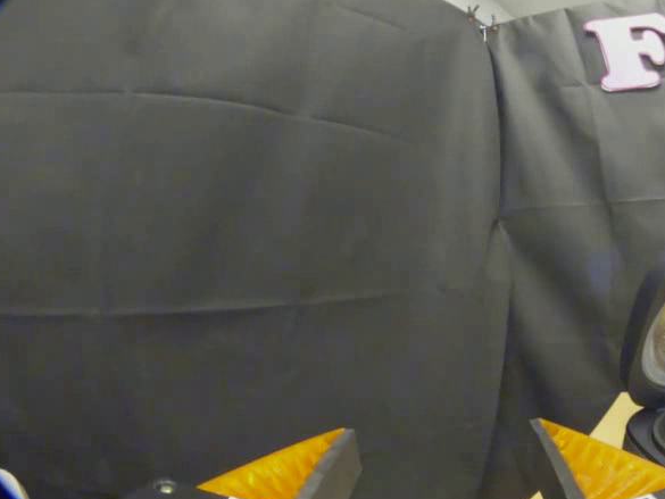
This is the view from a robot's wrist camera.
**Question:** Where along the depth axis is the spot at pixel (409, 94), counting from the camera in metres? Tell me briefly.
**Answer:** 0.896 metres, roughly.

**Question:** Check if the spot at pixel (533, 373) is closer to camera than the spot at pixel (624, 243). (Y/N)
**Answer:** N

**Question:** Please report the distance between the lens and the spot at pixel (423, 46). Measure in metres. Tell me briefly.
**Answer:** Looks like 0.954 metres.

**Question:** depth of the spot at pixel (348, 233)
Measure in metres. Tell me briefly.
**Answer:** Depth: 0.764 metres.

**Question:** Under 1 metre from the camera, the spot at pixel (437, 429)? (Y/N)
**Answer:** Y

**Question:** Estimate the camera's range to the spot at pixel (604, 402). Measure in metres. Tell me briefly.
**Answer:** 0.735 metres from the camera.

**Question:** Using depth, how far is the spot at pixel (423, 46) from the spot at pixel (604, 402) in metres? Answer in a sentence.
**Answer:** My estimate is 1.370 metres.

